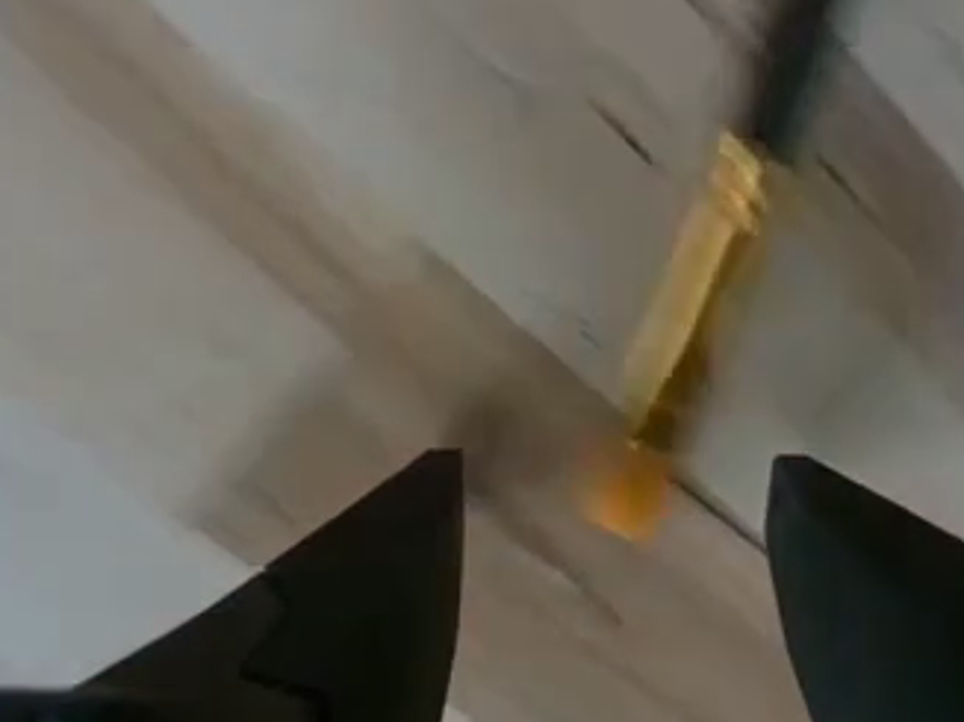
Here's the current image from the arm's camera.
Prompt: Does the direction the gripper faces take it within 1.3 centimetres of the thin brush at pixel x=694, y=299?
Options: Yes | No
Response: No

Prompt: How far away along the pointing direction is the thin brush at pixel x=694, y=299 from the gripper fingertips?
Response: 0.009 metres

